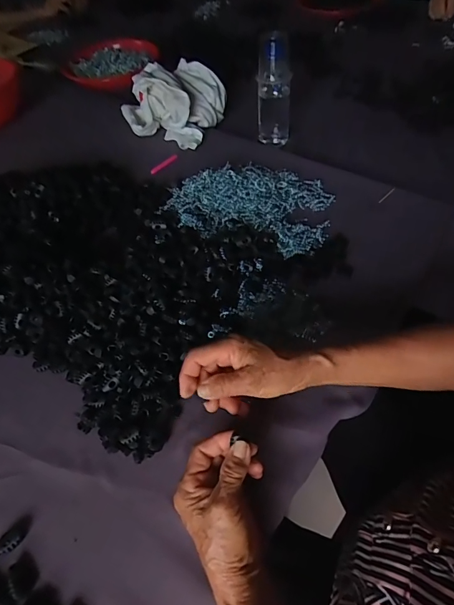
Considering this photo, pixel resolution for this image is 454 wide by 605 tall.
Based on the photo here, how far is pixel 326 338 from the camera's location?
18.73 inches

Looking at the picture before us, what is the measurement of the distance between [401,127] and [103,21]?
3.865 feet

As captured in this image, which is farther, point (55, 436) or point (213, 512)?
point (55, 436)

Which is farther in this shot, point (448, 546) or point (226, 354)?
point (226, 354)

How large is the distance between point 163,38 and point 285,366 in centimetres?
124.8

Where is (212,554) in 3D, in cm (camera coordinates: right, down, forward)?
(-1.1, 19.6, 30.4)

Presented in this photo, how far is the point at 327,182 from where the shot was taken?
0.663 m

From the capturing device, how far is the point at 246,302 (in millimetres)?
505

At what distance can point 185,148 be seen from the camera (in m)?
0.754

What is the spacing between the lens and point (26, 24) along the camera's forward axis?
4.232 ft

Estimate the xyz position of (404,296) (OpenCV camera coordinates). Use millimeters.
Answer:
(306, -10, 674)

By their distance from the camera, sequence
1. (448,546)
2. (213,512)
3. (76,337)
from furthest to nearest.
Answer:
(76,337), (213,512), (448,546)

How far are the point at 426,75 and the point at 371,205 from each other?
50.4 centimetres

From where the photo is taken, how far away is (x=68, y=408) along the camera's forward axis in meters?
0.447

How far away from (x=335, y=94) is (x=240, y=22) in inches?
23.41

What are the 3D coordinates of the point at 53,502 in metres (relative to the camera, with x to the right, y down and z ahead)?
(-0.171, 0.197, 0.386)

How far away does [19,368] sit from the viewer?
0.477m

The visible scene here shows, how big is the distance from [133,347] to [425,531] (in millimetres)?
321

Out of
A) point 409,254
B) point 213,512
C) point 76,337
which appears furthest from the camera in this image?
point 409,254

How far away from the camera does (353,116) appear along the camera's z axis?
80.2 cm

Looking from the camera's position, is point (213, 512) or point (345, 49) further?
point (345, 49)

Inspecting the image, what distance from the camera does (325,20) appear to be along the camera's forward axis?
1136 millimetres

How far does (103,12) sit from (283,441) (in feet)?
5.068
